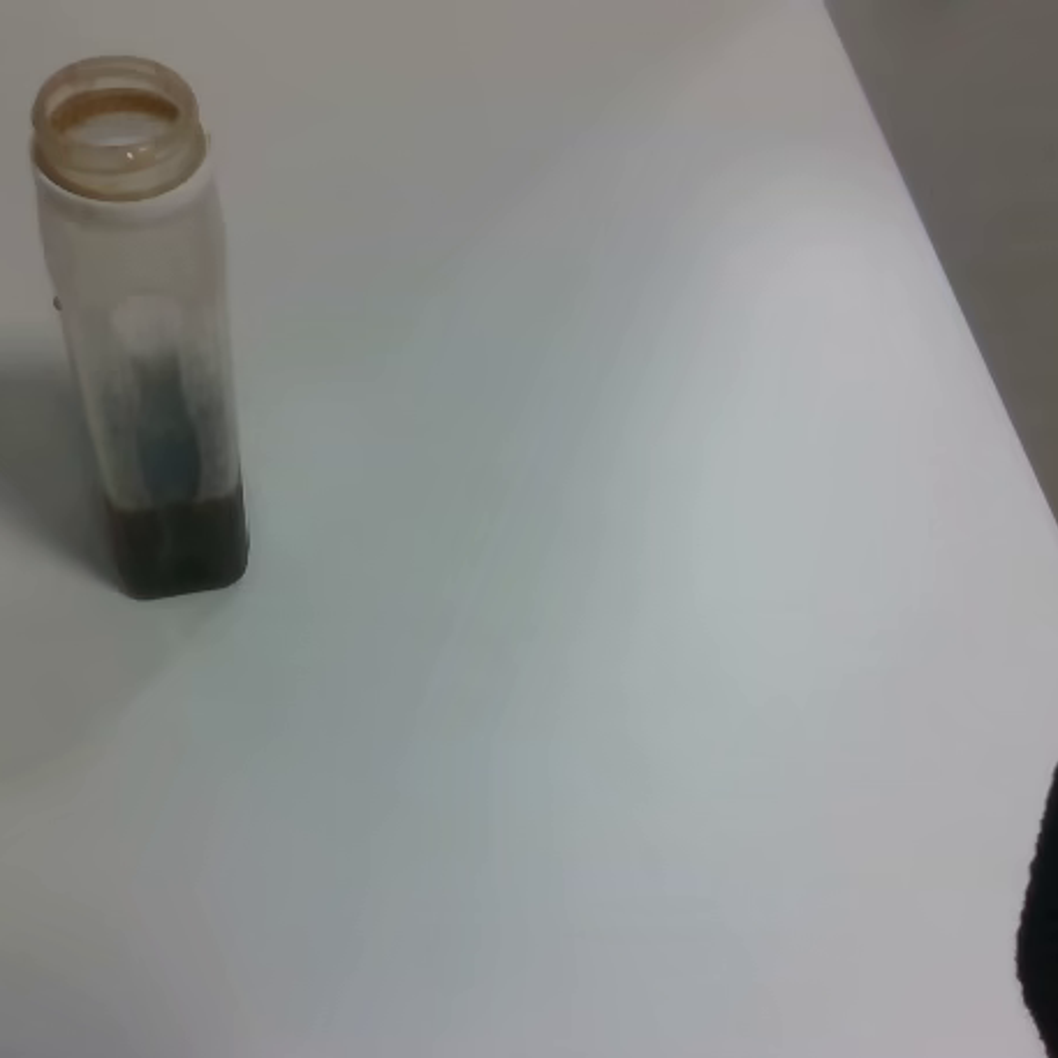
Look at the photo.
Question: Let me know whether the bottle exceeds 0.083 metres in width. (Y/N)
Answer: N

Question: I'm trying to tell which is farther from the camera, the bottle or the white table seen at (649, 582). Reply in plain English.
Answer: The white table, it's more distant.

Question: How far away does the drink sit from the point where this was shot? Reply in plain English.
Answer: That's 0.388 metres.

Question: How far is the white table from the drink seen at (174, 542)? Reply in plain English.
Answer: Close to 0.143 metres.

